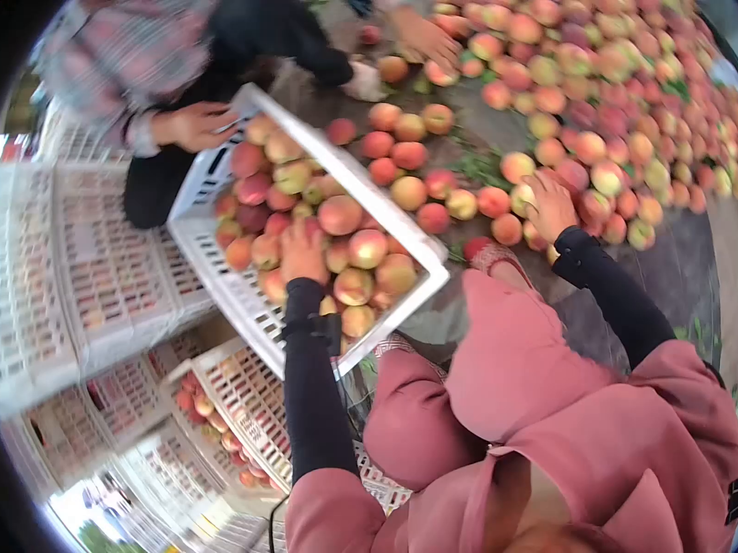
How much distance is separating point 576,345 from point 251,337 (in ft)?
2.429

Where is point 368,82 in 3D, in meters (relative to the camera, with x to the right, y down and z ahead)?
(-0.015, -0.480, 0.582)

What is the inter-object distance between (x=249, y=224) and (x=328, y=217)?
0.229m

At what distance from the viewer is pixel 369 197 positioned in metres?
0.401

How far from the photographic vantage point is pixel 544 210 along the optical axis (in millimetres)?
393

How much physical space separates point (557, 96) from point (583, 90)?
68mm

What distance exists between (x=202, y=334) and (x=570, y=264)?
1.145 m

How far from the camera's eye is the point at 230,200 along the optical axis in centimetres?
57.0

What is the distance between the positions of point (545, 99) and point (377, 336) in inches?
22.70

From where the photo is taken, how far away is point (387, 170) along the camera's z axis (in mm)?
599

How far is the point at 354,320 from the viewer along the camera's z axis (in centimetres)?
51.8

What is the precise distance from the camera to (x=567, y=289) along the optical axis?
1.782 ft

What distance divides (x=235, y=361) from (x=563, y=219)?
2.790 ft

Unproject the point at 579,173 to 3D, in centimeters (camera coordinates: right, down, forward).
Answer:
(40.2, -20.4, 41.0)

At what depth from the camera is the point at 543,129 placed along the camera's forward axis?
0.469m

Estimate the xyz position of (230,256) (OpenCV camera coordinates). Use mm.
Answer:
(-314, -45, 585)

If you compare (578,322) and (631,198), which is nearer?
(631,198)

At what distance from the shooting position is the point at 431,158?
0.608 m

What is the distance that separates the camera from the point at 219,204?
57.3 centimetres
